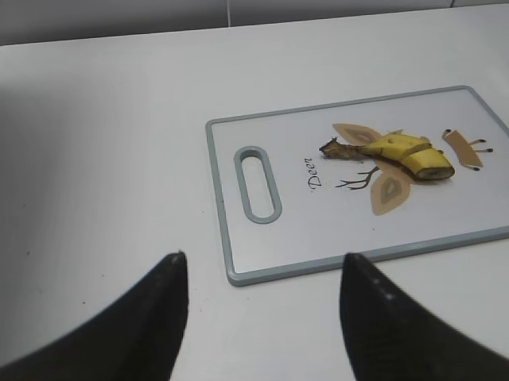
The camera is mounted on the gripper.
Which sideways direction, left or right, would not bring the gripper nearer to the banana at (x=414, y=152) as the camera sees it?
left
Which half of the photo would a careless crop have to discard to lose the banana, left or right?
right
